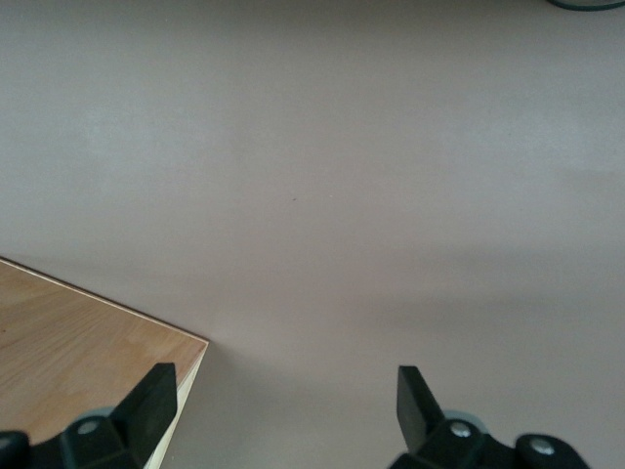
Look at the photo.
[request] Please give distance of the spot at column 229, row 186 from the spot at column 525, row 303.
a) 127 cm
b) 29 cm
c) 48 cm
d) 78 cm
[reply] c)
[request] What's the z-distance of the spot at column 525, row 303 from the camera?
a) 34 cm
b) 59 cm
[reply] b)
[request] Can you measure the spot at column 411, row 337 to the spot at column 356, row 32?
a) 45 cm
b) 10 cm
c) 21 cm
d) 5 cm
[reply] a)
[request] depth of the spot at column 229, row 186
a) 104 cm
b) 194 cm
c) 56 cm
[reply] c)
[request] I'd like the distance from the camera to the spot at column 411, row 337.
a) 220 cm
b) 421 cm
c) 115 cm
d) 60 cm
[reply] d)
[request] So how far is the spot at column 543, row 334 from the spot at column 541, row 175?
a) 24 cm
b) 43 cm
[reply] a)
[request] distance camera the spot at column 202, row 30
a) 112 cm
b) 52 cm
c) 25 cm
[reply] b)
